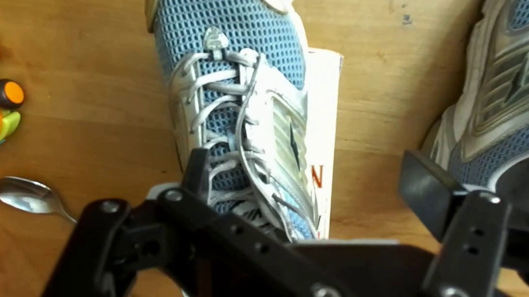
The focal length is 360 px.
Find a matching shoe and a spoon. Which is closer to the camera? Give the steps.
Matching shoe: pixel (225, 25), depth ≈ 21.5 cm
Spoon: pixel (22, 193), depth ≈ 36.0 cm
Comparison: 21.5 < 36.0
Answer: matching shoe
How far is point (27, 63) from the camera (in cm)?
33.3
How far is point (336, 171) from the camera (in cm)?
35.4
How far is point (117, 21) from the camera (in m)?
0.316
